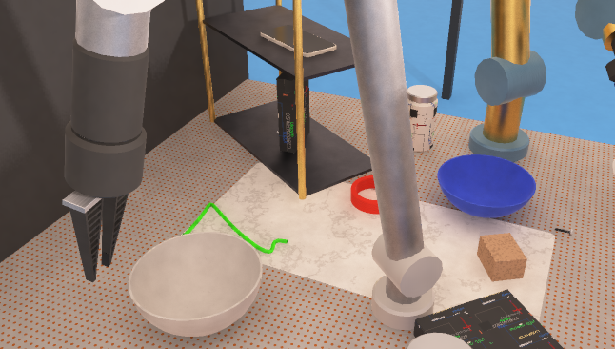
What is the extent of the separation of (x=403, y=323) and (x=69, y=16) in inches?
28.73

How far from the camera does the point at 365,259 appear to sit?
96.3 cm

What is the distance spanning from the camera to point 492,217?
102.6cm

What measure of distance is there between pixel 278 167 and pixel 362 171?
0.17 meters

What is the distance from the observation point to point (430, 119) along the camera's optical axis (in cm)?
121.0

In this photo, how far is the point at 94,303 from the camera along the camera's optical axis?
896 mm

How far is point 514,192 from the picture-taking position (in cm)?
108.6

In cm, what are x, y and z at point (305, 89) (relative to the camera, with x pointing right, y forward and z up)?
(-0.5, 123.8, 17.9)

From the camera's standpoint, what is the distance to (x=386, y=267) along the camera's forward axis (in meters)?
0.81

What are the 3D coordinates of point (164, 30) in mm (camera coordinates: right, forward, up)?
(-295, 1235, 296)

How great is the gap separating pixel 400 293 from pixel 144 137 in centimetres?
44.6

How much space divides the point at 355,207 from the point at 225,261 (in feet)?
0.93

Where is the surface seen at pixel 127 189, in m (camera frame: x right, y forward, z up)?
(-0.159, 0.531, -0.013)

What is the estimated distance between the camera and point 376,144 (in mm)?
675

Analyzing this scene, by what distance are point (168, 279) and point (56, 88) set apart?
384mm

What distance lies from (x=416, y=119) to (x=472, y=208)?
0.900 ft

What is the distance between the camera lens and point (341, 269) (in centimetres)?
94.5

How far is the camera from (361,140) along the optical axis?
1.30 metres
